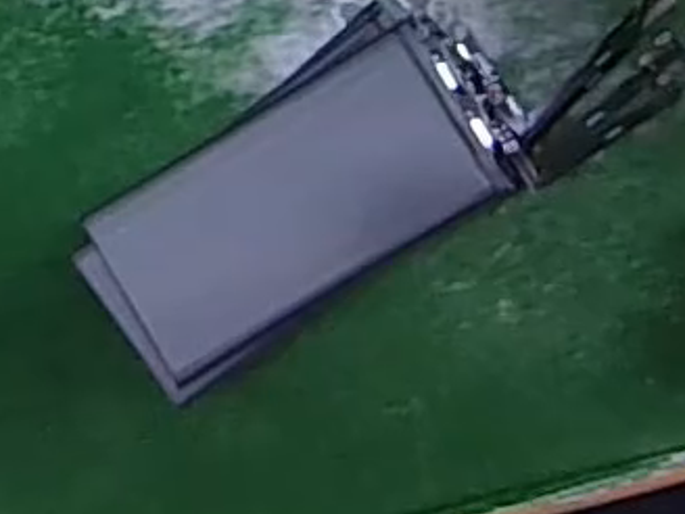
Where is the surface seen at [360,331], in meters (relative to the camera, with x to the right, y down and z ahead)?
(0.004, 0.018, 0.314)

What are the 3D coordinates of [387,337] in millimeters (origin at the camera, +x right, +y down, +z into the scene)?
(11, 20, 314)

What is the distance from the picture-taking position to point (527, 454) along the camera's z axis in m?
0.312

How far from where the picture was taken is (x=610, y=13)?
1.022ft

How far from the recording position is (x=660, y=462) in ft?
1.018

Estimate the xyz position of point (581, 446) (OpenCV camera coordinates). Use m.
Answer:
(0.058, 0.045, 0.312)

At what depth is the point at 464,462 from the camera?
0.312 m

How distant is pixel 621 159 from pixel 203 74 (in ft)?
0.343

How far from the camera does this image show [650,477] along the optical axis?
0.311 metres

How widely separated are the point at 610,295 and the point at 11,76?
0.516ft

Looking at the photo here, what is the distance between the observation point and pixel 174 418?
1.035 ft

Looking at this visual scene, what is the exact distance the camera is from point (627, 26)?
1.020ft

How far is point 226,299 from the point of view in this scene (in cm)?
28.2

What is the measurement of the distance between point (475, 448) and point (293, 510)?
1.84 inches

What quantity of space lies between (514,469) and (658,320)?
1.97 inches

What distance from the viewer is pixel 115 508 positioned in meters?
0.317

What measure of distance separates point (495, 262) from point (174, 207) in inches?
3.20

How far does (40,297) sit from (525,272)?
119 millimetres
